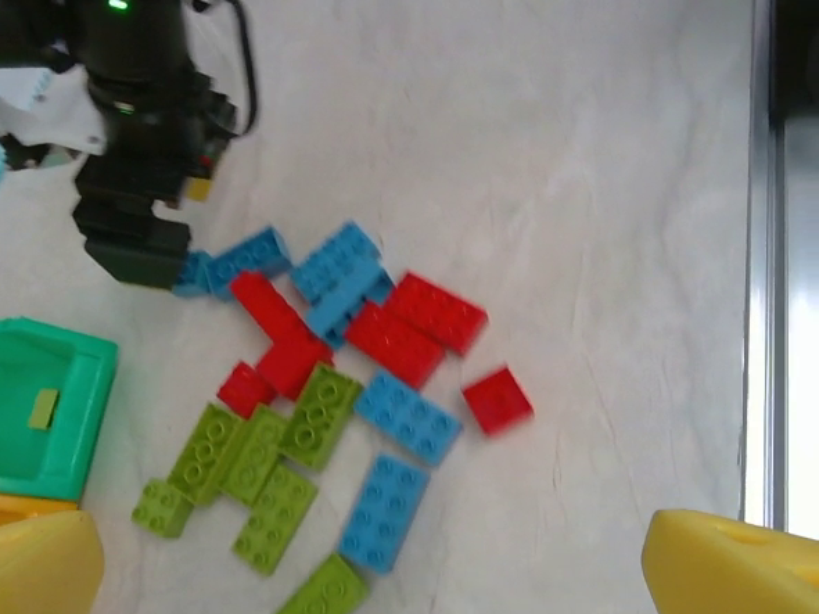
If the left side of the image is trimmed away right up to the gripper, is the red lego @ (496, 401) removed?
=> No
Counting sideways only, which of the blue brick @ (262, 252) or the red lego @ (496, 401) sits farther from the left side of the frame?
=> The red lego
Viewing this photo on a small screen that starts at the top and scrolls down, which of the blue brick @ (262, 252) or the square blue lego @ (380, 523) comes into view last?
=> The square blue lego
If the blue brick @ (262, 252) were pushed a little toward the left edge of the frame, would it get farther from the centre?
=> Yes
After rotating the image 180 degrees, would the blue brick @ (262, 252) be shown lower than the square blue lego @ (380, 523)?
=> Yes
